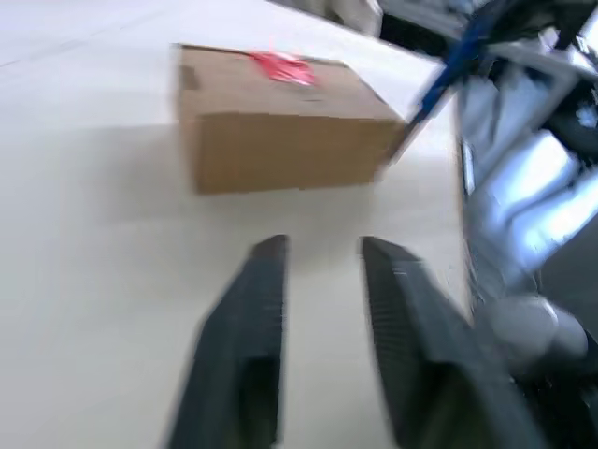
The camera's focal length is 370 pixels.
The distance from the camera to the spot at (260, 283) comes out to 0.07 metres.
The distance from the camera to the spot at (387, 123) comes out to 0.25 metres.
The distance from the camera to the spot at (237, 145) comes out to 0.22 metres.
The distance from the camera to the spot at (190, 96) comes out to 0.21 metres.
